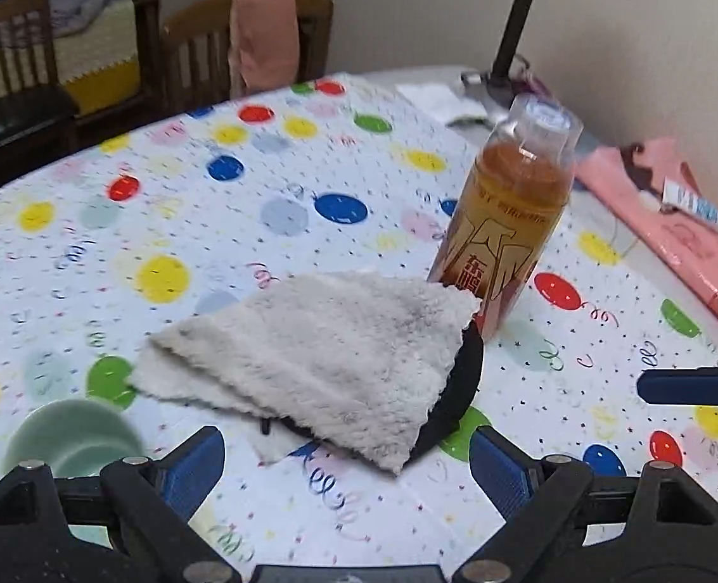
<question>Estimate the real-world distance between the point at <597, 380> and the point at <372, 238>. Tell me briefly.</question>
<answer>About 23.5 centimetres.</answer>
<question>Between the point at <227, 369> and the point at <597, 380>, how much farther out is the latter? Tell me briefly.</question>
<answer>6.7 centimetres, approximately.</answer>
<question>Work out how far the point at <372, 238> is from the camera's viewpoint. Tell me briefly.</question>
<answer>43.1 centimetres or so.</answer>
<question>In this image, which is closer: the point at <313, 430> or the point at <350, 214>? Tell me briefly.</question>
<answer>the point at <313, 430></answer>
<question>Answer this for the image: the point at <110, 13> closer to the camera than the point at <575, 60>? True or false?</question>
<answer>false</answer>
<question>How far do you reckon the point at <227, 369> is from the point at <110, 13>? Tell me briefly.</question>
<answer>Roughly 173.6 centimetres.</answer>
